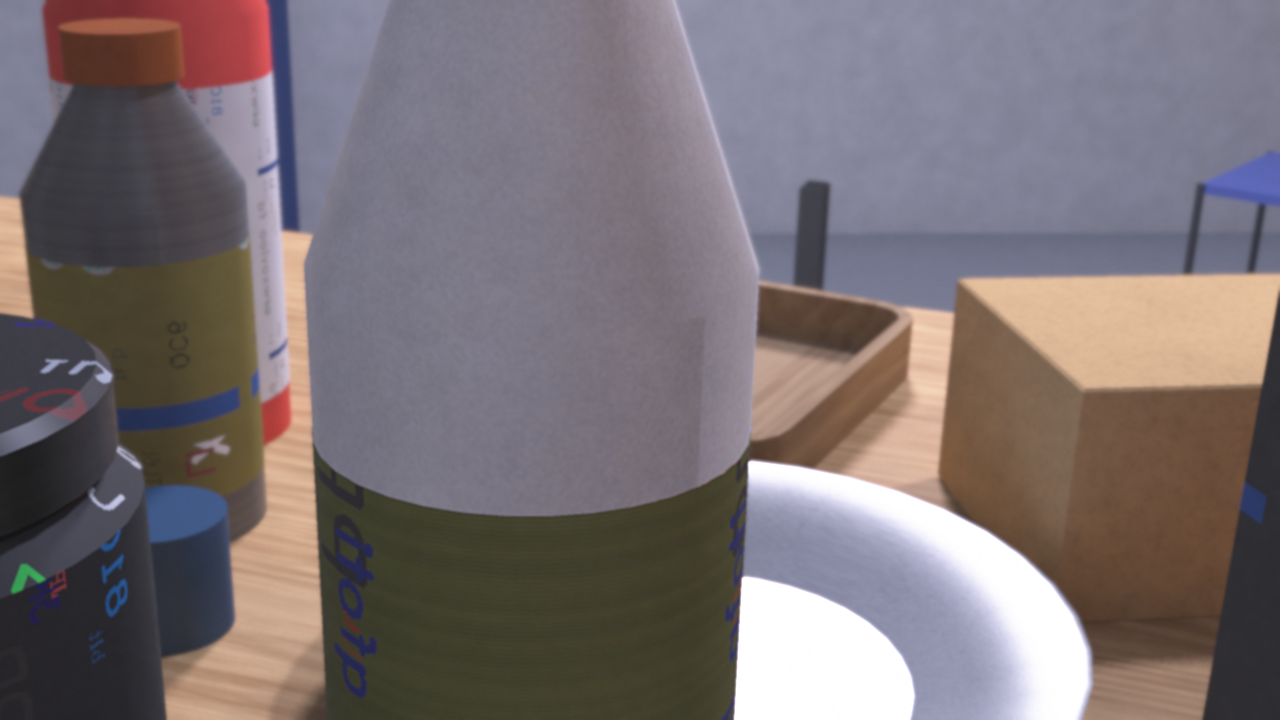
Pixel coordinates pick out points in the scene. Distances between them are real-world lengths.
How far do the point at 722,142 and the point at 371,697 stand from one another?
3608mm

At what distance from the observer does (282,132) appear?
342.9 cm

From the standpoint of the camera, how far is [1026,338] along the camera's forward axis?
40.1 centimetres

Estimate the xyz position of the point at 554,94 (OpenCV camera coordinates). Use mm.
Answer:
(-10, -30, 171)

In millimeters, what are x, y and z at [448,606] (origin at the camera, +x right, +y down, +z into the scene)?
(-24, 30, 184)

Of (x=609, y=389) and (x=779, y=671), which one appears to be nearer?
(x=609, y=389)

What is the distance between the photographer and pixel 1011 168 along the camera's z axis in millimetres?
3848

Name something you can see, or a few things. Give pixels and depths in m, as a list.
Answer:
- bottle (152,260): 0.381 m

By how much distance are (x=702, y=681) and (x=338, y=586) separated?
5.0 cm

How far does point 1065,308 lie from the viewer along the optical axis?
426mm

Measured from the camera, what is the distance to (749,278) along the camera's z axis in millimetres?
190

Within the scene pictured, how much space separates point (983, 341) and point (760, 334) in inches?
6.62

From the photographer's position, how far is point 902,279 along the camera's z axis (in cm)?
348.3

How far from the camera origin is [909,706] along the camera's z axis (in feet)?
1.125

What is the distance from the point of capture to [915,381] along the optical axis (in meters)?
0.555

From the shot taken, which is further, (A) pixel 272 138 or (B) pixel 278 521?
(A) pixel 272 138

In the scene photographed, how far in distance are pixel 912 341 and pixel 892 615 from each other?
0.236 meters
